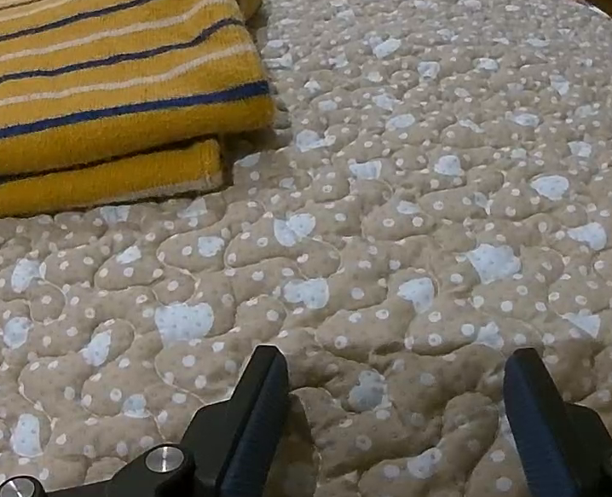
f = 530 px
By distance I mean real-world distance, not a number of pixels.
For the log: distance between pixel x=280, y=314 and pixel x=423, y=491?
Somewhere around 2.5 inches.

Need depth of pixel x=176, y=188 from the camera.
Depth: 7.6 inches.

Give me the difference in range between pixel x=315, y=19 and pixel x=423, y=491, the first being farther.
That's about 9.0 inches.

